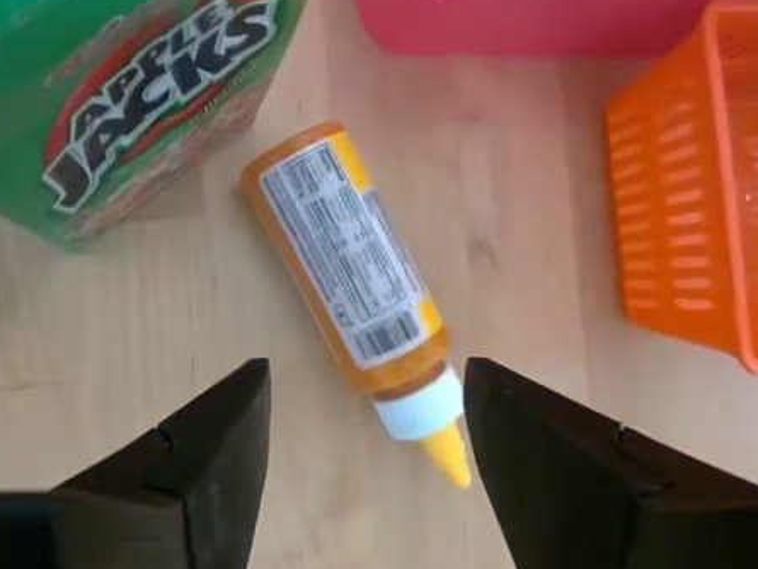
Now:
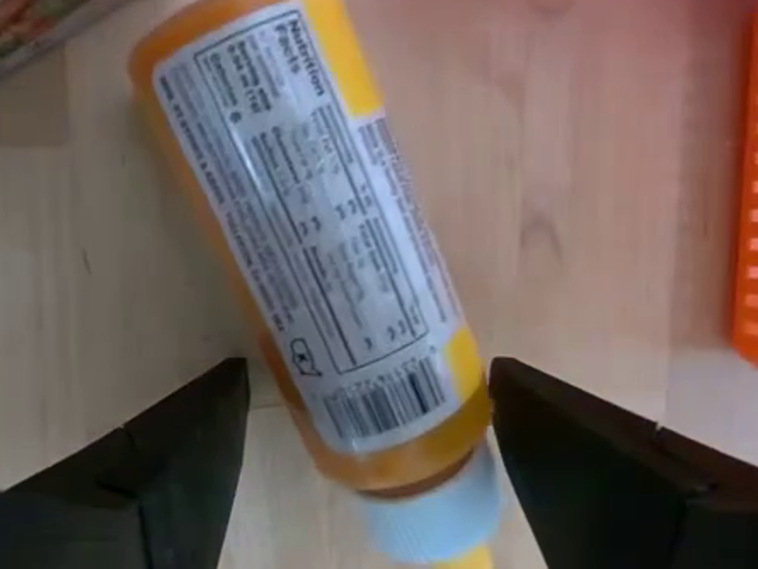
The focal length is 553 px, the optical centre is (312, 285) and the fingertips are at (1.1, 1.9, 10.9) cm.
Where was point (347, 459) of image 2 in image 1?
[369, 372]
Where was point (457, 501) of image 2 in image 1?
[433, 395]
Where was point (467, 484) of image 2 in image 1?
[438, 385]
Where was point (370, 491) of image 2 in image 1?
[382, 393]
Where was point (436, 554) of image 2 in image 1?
[424, 432]
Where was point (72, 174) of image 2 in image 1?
[206, 232]
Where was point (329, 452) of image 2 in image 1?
[359, 370]
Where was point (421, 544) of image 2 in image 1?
[413, 426]
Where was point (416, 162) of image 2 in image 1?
[397, 212]
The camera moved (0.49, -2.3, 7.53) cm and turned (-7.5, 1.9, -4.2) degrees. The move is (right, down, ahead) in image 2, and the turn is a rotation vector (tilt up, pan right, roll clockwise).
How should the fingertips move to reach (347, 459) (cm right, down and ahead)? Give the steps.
In image 1: (369, 372)
Lens distortion: small
Without the rotation = (369, 372) rotated by (7.5, -1.9, 4.2) degrees = (346, 302)
Disparity in y = 302 - 459 = -157 px
Pixels from centre = 302 - 285 = 17 px
Depth = (focal length * move down - pixels from centre * move ahead) / disparity = (553 * (-2.3) - 17 * 7.53) / (-157) = (-1271.9 - 128.01) / (-157) = -1399.91 / (-157) = 8.9 cm
Right of the camera = (x - centre x) * depth / focal length = (347 - 312) * 8.9 / 553 = 0.6 cm
Down from the camera = (y - centre y) * depth / focal length = (459 - 285) * 8.9 / 553 = 2.8 cm
From the fingertips = (right, down, depth) - fingertips = (0.6, 2.8, 8.9) - (1.1, 1.9, 10.9) = (-0.5, 0.9, -2.0) cm
Between the fingers? yes
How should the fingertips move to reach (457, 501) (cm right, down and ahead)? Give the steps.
In image 1: (433, 395)
Lens distortion: small
Without the rotation = (433, 395) rotated by (7.5, -1.9, 4.2) degrees = (406, 328)
Disparity in y = 328 - 501 = -173 px
Pixels from centre = 328 - 285 = 43 px
Depth = (focal length * move down - pixels from centre * move ahead) / disparity = (553 * (-2.3) - 43 * 7.53) / (-173) = (-1271.9 - 323.79) / (-173) = -1595.69 / (-173) = 9.2 cm
Right of the camera = (x - centre x) * depth / focal length = (457 - 312) * 9.2 / 553 = 2.4 cm
Down from the camera = (y - centre y) * depth / focal length = (501 - 285) * 9.2 / 553 = 3.6 cm
From the fingertips = (right, down, depth) - fingertips = (2.4, 3.6, 9.2) - (1.1, 1.9, 10.9) = (1.3, 1.7, -1.7) cm
Between the fingers? maybe
